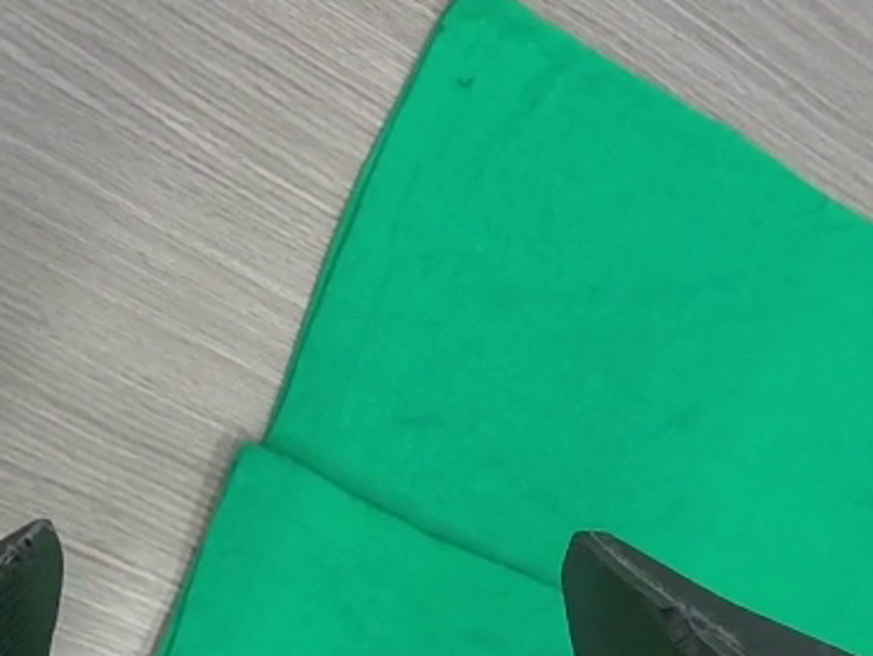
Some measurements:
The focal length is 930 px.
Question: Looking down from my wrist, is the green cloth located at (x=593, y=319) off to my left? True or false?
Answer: False

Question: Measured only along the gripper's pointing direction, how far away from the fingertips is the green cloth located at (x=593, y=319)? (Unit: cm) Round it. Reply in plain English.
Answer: Estimated 19 cm.

